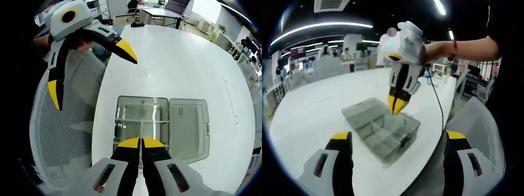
Prompt: What's the z-distance of point 77,101 from the camera?
1. 7.8 inches
2. 5.4 inches
Response: 1

Prompt: Estimate how far point 154,110 lies from point 180,120 in the physical scene.
1. 0.4 inches
2. 3.0 inches
3. 0.7 inches
4. 1.5 inches
Response: 2

Prompt: Find the real distance, not the image one, between point 77,101 and point 144,105.
1. 7.4 inches
2. 11.0 inches
Response: 1

